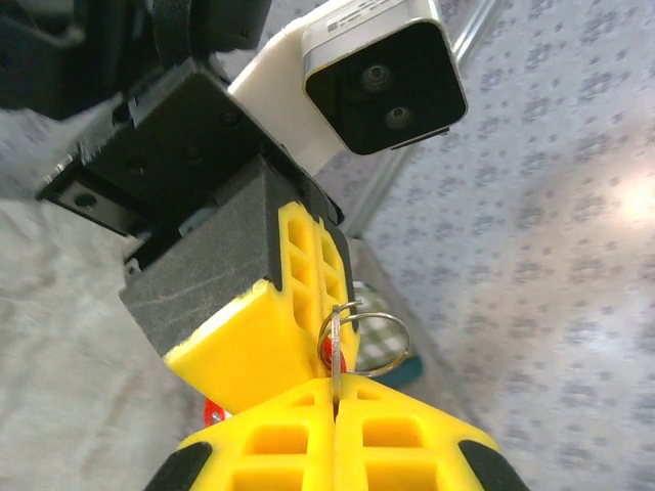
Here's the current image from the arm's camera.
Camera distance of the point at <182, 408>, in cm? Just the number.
47.0
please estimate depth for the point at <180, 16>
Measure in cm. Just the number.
15.1
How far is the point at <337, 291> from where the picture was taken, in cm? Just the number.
13.0
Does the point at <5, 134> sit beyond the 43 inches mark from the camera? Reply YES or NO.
NO.
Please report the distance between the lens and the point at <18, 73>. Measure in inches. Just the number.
6.5
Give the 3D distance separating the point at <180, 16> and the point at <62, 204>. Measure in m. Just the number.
0.083
